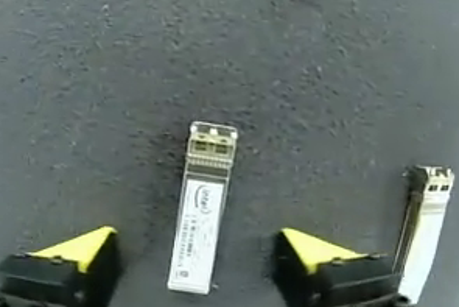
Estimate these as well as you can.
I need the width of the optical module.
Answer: 1.3 cm or so.
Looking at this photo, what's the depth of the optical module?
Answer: The optical module sits about 9.7 cm away.
